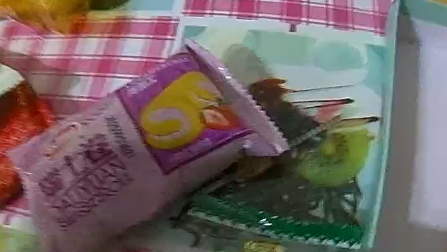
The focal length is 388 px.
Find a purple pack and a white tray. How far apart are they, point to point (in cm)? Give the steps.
Purple pack: at (143, 152), depth: about 14.3 cm
White tray: at (414, 146), depth: about 15.2 cm
Gap across the image: about 12.0 cm
Depth gap = 15.2 - 14.3 = 0.9 cm
Total distance = sqrt(gap across the image^2 + depth gap^2) = sqrt(12.0^2 + 0.9^2) = 12.0 cm
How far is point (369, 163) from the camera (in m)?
0.157
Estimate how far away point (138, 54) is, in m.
0.205
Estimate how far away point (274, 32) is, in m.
0.193
